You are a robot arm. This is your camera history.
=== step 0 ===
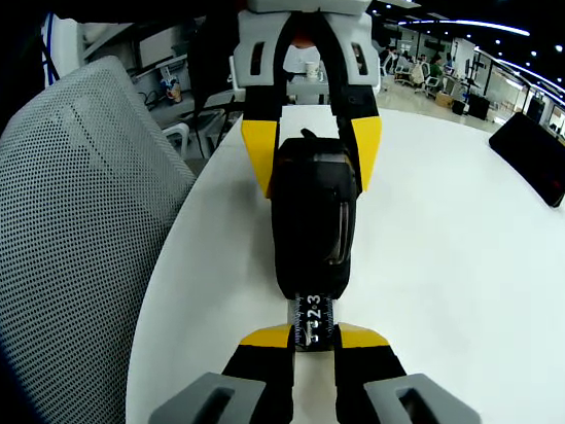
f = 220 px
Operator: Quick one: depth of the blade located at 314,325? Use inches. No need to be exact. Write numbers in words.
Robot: Five inches.
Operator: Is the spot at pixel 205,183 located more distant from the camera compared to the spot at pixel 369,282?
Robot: Yes.
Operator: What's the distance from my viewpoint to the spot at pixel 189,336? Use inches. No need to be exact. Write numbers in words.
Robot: Five inches.
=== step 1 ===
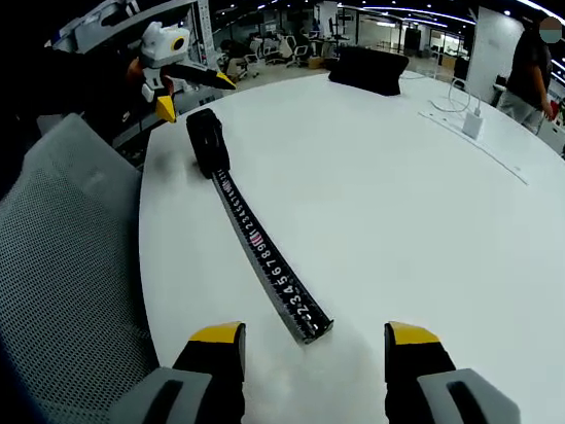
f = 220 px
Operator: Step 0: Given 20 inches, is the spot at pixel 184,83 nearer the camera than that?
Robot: No.
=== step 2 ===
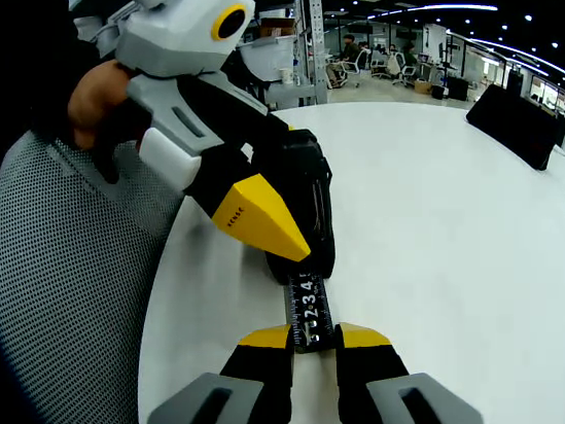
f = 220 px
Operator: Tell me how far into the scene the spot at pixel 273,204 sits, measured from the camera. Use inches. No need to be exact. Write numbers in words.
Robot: Four inches.
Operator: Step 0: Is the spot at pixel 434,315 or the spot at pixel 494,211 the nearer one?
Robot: The spot at pixel 434,315.
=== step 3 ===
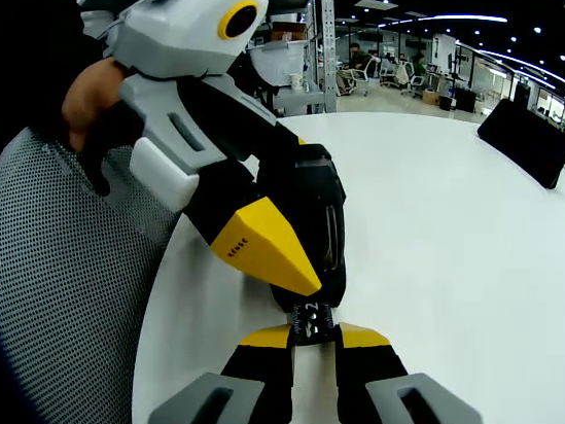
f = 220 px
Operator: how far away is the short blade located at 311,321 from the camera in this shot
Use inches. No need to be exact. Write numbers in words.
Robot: Four inches.
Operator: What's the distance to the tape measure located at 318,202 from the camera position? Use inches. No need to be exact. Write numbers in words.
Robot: Four inches.
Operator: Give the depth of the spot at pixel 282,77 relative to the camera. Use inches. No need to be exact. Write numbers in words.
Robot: Thirty-eight inches.
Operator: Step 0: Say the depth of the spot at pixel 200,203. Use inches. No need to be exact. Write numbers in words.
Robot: Nine inches.
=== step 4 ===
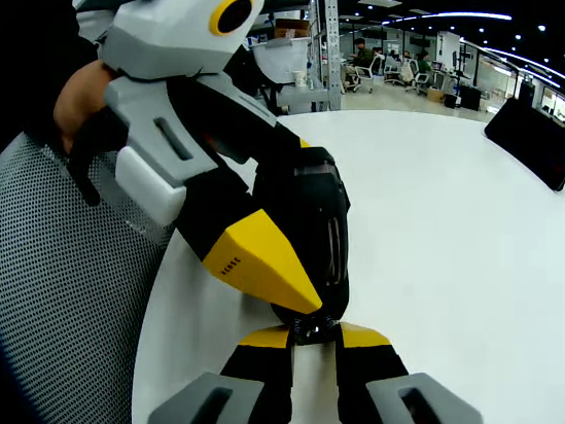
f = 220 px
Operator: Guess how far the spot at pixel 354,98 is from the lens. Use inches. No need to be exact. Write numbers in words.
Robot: One hundred twenty-eight inches.
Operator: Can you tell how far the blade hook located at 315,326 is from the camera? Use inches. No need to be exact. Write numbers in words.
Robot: Four inches.
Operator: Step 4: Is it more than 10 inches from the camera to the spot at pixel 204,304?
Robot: No.
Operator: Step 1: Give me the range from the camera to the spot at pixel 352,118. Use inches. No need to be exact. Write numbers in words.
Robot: Fifteen inches.
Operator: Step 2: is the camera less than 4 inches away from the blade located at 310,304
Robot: No.
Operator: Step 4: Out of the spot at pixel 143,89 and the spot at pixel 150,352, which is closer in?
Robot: The spot at pixel 143,89.
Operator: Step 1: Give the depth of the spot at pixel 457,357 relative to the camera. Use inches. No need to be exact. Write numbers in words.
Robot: Four inches.
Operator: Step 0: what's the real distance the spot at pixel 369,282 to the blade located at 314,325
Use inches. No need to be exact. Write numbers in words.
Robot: Two inches.
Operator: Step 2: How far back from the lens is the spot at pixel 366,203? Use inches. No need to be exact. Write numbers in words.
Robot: Eight inches.
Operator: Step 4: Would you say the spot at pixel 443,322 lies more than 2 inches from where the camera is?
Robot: Yes.
